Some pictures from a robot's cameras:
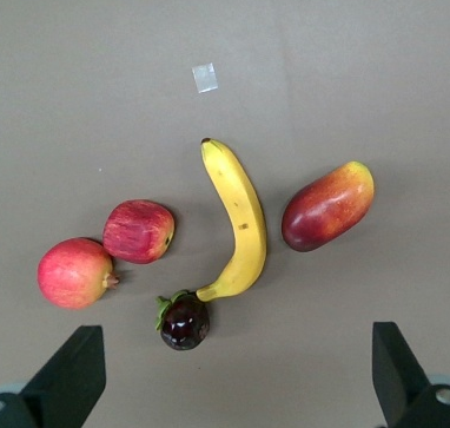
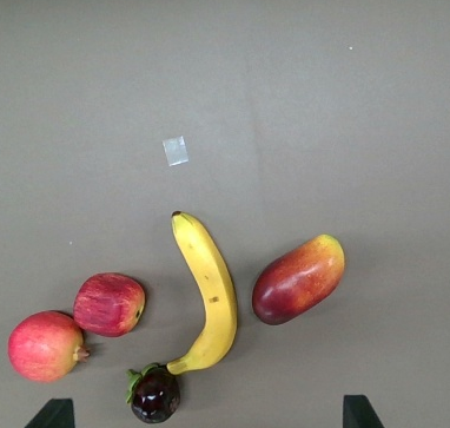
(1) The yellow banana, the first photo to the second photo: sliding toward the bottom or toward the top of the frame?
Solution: toward the bottom
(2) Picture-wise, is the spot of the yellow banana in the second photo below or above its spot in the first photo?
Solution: below
